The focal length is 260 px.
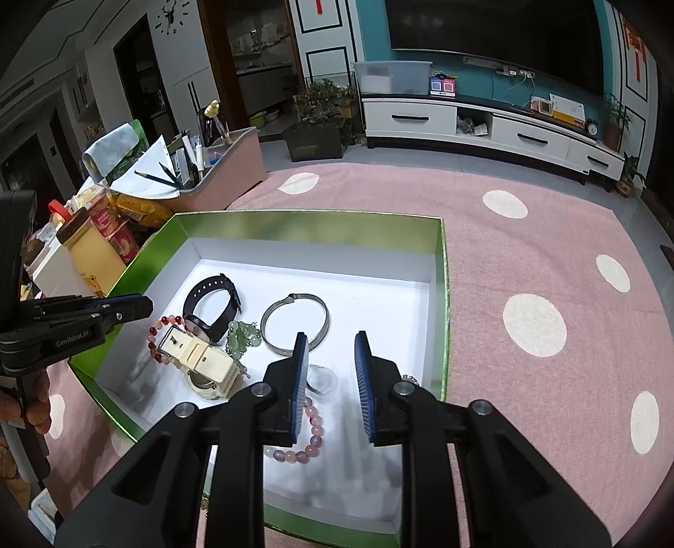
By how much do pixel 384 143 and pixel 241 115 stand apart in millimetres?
1618

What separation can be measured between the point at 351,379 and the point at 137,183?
38.4cm

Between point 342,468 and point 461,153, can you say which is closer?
point 342,468

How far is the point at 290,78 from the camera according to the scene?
9.560ft

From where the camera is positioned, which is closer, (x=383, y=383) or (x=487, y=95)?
(x=383, y=383)

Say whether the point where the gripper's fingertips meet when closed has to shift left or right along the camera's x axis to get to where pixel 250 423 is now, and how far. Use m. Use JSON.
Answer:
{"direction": "left", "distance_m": 0.024}

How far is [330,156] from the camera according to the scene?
1585mm

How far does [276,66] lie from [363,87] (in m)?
2.270

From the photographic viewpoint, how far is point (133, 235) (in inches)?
14.08

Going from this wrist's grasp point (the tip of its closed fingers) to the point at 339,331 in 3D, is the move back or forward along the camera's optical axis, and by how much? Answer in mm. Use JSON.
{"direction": "forward", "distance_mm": 78}

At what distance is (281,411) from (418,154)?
1760 mm

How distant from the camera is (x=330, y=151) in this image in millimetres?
1557

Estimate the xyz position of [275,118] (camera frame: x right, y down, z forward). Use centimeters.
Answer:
(-77.3, -207.2, 294.6)

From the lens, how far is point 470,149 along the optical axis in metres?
1.401

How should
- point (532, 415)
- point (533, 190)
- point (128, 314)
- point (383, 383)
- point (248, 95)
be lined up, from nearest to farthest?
point (383, 383) < point (532, 415) < point (128, 314) < point (533, 190) < point (248, 95)

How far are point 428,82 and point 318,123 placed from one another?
2.564ft

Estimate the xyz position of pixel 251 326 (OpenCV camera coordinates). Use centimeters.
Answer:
(-7.1, 4.6, 21.6)

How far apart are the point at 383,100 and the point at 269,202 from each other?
1.430 metres

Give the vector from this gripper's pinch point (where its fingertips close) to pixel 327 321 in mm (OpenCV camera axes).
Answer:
(-6, 2, 82)

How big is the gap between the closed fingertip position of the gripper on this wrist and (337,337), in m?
0.077

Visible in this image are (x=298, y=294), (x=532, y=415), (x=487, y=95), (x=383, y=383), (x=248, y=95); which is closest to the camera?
(x=383, y=383)

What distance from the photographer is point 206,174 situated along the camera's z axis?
338mm

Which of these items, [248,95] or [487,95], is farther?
[248,95]

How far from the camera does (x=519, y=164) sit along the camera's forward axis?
1309mm

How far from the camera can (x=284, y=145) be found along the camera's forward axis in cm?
202.3

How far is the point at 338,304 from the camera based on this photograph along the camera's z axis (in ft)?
0.745

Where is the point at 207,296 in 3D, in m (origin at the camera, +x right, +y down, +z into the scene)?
(-0.135, 0.025, 0.256)
